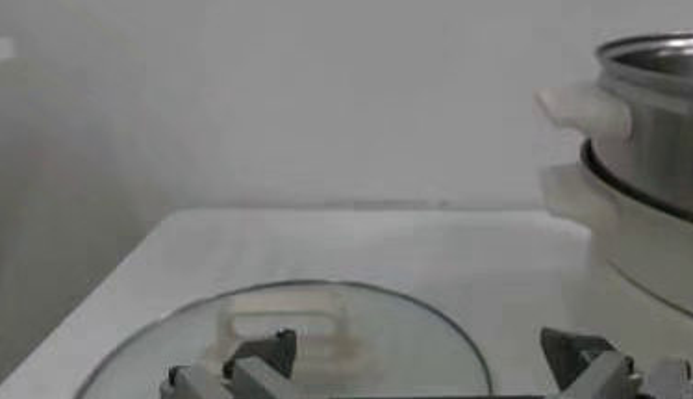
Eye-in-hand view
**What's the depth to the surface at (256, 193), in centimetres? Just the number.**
76.7

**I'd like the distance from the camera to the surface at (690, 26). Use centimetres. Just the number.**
62.8

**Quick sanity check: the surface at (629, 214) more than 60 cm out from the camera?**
No

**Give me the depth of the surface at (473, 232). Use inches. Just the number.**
26.3

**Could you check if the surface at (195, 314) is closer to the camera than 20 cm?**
No

